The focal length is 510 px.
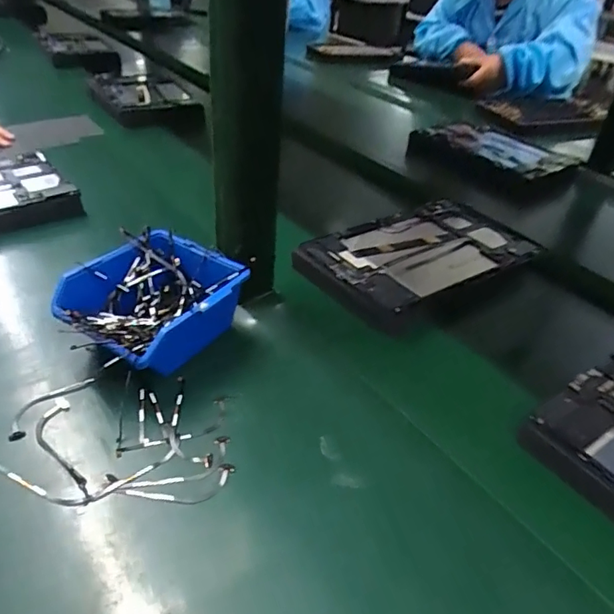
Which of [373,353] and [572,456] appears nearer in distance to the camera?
[572,456]

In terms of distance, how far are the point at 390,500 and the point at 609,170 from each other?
28.85 inches

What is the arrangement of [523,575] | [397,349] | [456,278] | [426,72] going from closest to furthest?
[523,575]
[397,349]
[456,278]
[426,72]

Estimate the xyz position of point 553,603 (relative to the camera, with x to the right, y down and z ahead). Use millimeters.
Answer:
(157, 189, 325)

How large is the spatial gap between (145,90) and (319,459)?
102.0 cm

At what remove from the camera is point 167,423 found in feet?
1.227

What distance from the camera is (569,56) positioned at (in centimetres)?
113.3

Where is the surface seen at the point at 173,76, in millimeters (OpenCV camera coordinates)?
(-334, -577, 1275)

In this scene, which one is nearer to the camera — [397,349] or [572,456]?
[572,456]

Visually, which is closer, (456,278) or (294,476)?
(294,476)

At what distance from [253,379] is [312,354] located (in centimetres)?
5.7

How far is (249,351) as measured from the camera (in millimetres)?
439

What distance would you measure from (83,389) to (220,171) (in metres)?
0.204

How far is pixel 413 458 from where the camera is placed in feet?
1.194

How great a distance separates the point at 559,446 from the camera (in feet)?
1.187

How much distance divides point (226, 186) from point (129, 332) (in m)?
0.141

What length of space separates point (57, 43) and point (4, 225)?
3.382 feet

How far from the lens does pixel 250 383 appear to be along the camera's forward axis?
1.352ft

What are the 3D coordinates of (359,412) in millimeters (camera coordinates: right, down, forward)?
(41, 81, 393)

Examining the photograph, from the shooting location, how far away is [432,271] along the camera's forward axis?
0.545 metres

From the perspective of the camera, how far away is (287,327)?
1.534ft

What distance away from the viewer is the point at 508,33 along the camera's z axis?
4.171 ft

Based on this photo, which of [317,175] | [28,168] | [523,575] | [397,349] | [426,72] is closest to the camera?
[523,575]
